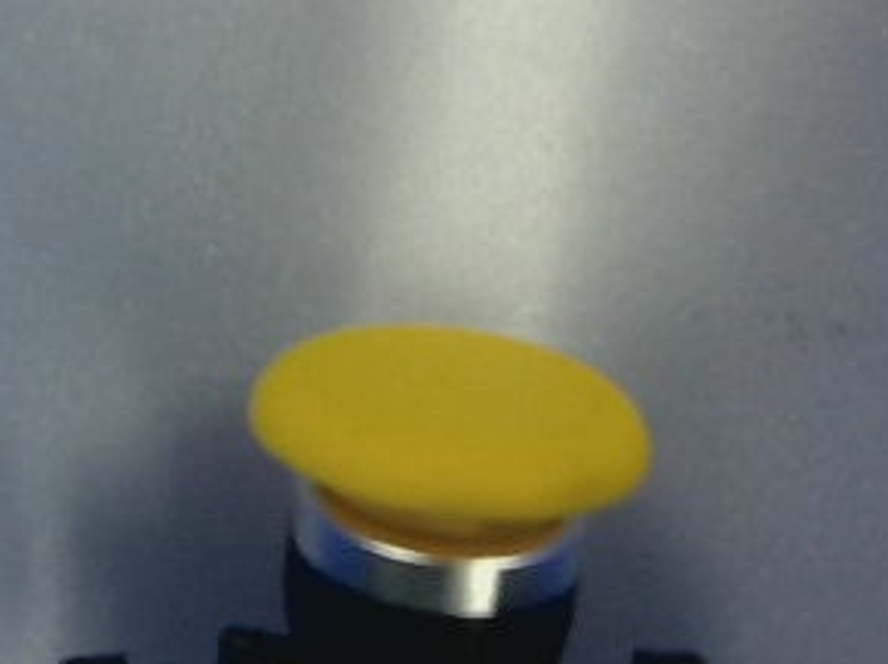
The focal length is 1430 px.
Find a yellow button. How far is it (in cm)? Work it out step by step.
Pixel: (447, 431)
Edge pixels: (253, 431), (646, 431)
Size in pixels = 646 - 253 = 393 px
Actual size ≈ 4.5 cm
Distance = focal length · actual size / size in pixels = 1430 · 4.5 / 393 = 16.4 cm
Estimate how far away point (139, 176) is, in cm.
16.6
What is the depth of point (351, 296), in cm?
16.7
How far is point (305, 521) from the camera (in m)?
0.15
